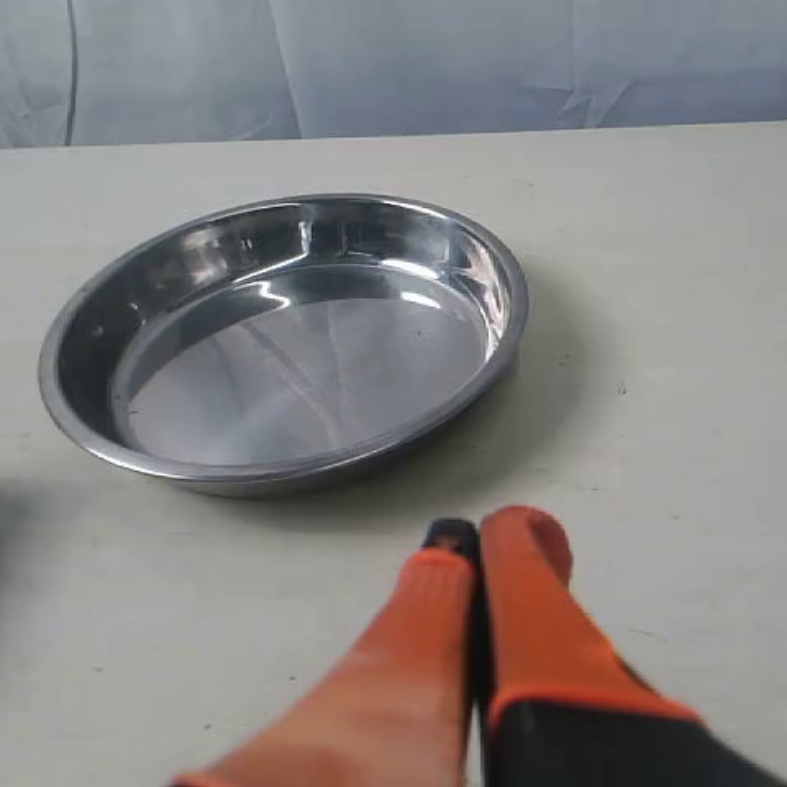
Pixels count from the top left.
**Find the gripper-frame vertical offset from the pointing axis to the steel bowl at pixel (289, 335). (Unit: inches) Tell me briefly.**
Go 2.8 in down.

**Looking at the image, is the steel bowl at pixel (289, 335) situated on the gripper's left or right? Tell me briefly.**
From what I can see, left.

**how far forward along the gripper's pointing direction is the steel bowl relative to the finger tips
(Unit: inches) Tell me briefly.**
Close to 12.6 in.

